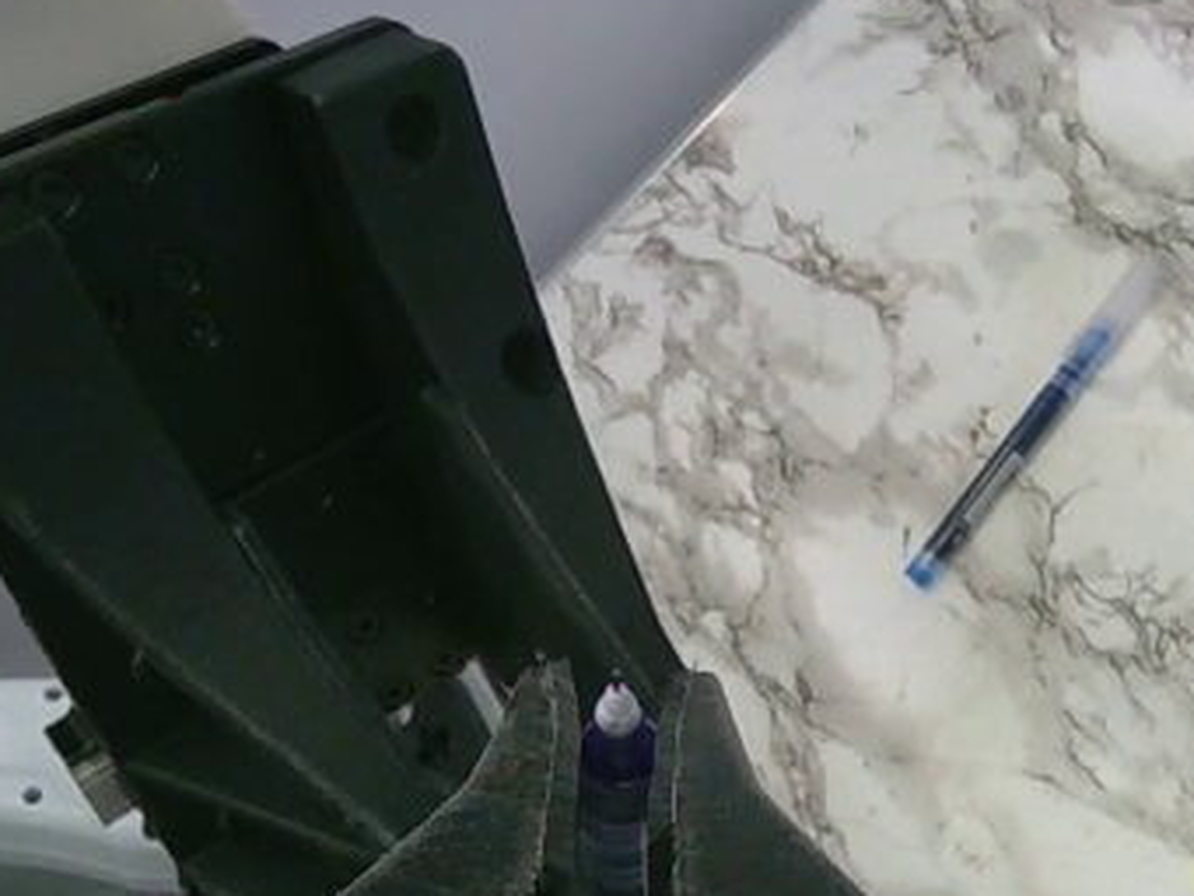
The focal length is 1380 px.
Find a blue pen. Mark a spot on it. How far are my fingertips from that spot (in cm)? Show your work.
Where the fingertips would meet: at (643, 704), depth: about 14.9 cm
Blue pen: at (1125, 306), depth: about 49.3 cm
Forward = object depth - fingertip depth = 49.3 - 14.9 = 34.4 cm
Right of the fingertips: about 16.0 cm
Down from the fingertips: about -9.8 cm
Distance = sqrt(forward^2 + right^2 + down^2) = sqrt(34.4^2 + 16.0^2 + (-9.8)^2) = 39.2 cm
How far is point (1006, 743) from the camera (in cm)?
44.9
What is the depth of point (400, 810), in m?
0.16
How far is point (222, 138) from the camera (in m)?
0.17
